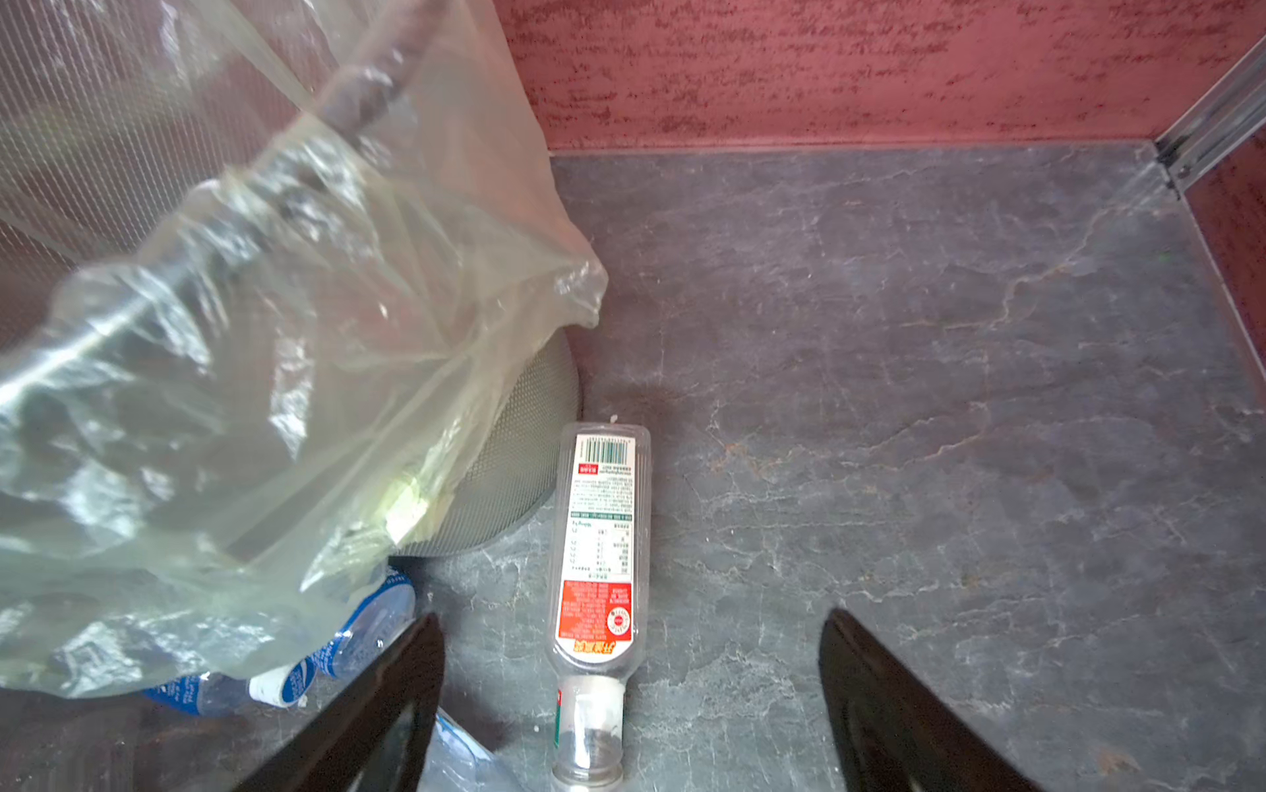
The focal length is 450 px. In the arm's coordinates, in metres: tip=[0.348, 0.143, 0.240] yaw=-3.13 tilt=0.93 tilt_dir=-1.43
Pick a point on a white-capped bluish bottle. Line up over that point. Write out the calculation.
White-capped bluish bottle: at (380, 620)
Where the gripper would land: (677, 623)
Offset right in the picture: about -0.183 m
Offset up in the picture: about 0.002 m
Picture right, in the arm's axes = (cos(yaw), sin(yaw)) = (cos(-3.13), sin(-3.13)) = (-1.000, -0.012)
Picture up, in the arm's axes = (-sin(yaw), cos(yaw)) = (0.012, -1.000)
Move = offset right * picture right + offset up * picture up = -0.183 * (-1.000, -0.012) + 0.002 * (0.012, -1.000) = (0.183, 0.000) m
New position = tip + move = (0.348, 0.143) + (0.183, 0.000) = (0.531, 0.143) m
Length of the move = sqrt(0.183^2 + 0.000^2) = 0.183 m
Lined up to begin with (within 0.02 m)? 0.183 >= 0.02, so no
